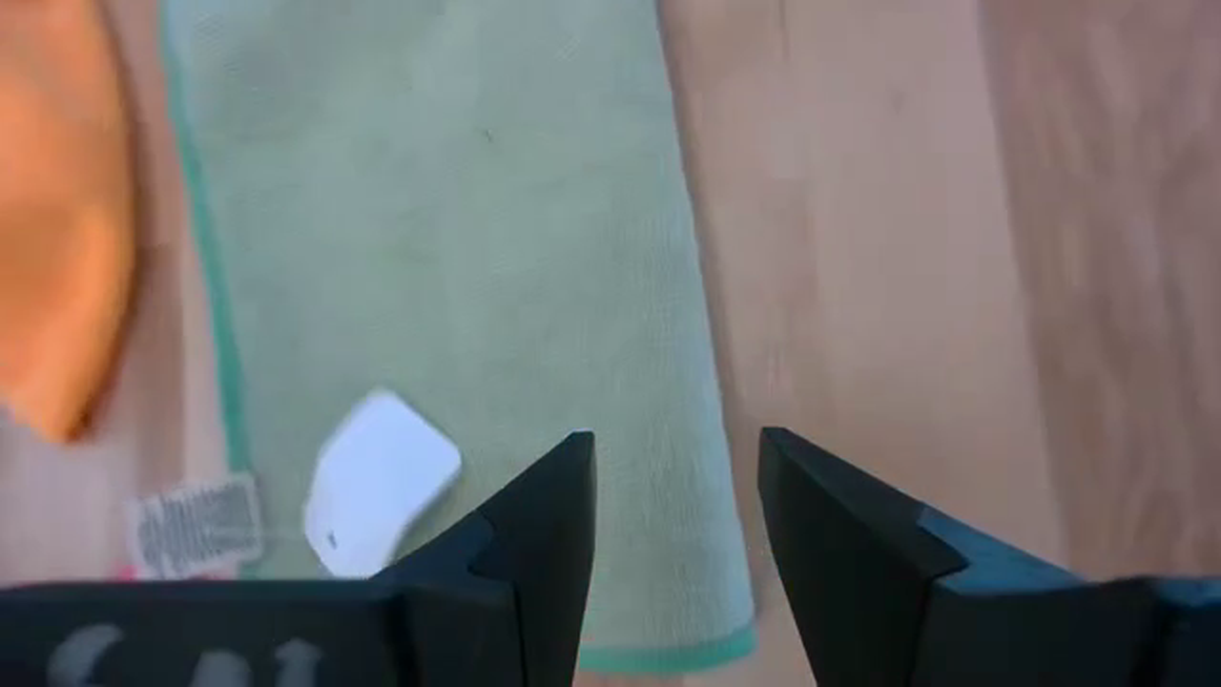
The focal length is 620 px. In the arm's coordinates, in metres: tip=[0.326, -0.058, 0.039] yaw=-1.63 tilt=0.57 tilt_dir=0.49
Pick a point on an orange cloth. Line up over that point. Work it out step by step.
Orange cloth: pixel (65, 159)
Going straight down, the gripper lands at: (720, 449)
Offset right in the image ≈ -0.221 m
Offset up in the image ≈ 0.100 m
Image right, in the arm's axes = (cos(yaw), sin(yaw)) = (cos(-1.63), sin(-1.63)) = (-0.059, -0.998)
Image up, in the arm's axes = (-sin(yaw), cos(yaw)) = (0.998, -0.059)
Move = offset right × image right + offset up × image up = -0.221 × (-0.059, -0.998) + 0.100 × (0.998, -0.059) = (0.113, 0.215) m
Goal = tip + move = (0.326, -0.058) + (0.113, 0.215) = (0.439, 0.157) m
Length of the move = √(0.113² + 0.215²) = 0.243 m
Lined up already (within 0.02 m)? 0.243 ≥ 0.02, so no
